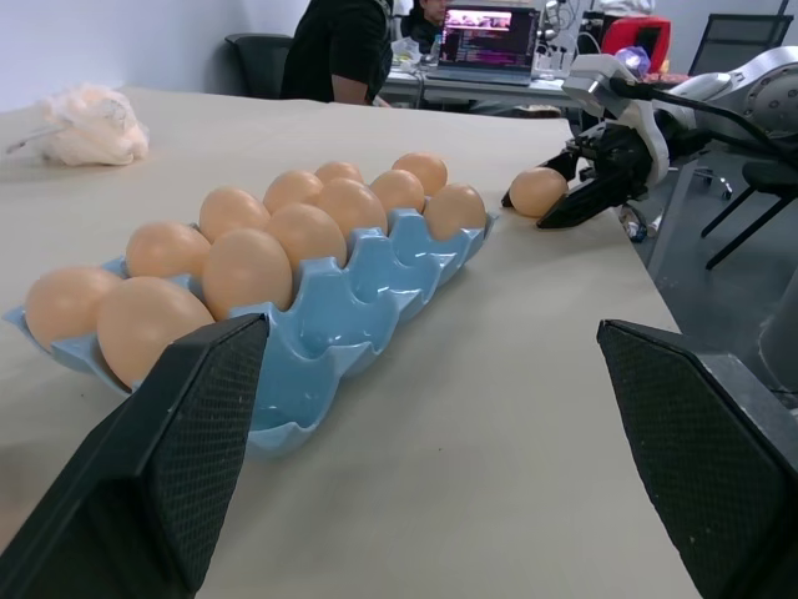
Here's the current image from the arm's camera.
If the egg seen at (538, 191) were picked up and set down at the carton seen at (327, 327), which way would it have moved across the image: left or right?

left

To get the carton seen at (327, 327) over to the egg seen at (538, 191), would it have to move closer to the camera or farther from the camera?

farther

Would the robot find the egg seen at (538, 191) narrow enough for its fingers, which open to 6 centimetres?

yes

In the image, is the egg seen at (538, 191) down or up with respect to the carton seen at (327, 327)?

up

